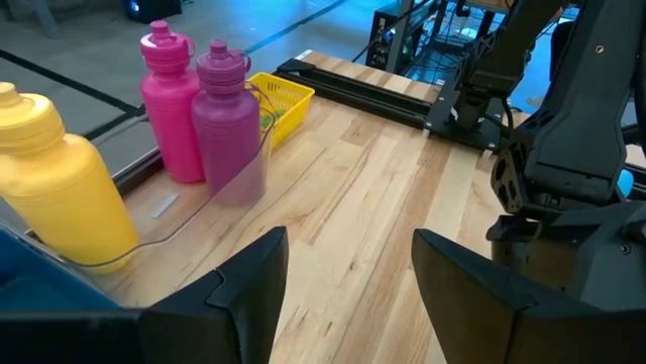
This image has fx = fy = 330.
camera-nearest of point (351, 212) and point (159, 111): Point (159, 111)
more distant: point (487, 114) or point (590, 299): Point (487, 114)
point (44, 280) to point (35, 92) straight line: 254 centimetres
